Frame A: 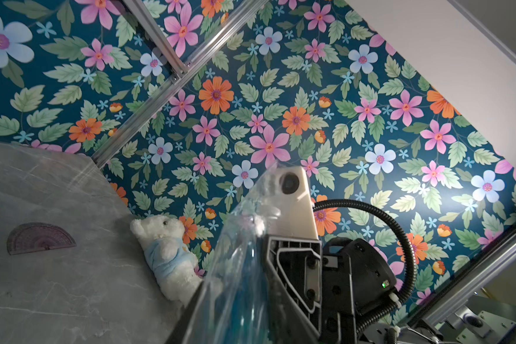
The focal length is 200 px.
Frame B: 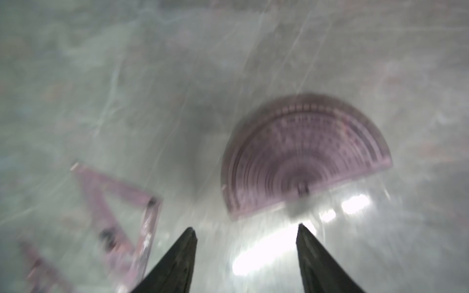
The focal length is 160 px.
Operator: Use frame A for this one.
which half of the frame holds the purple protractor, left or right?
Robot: Left.
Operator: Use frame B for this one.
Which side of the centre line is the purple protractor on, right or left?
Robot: Right.
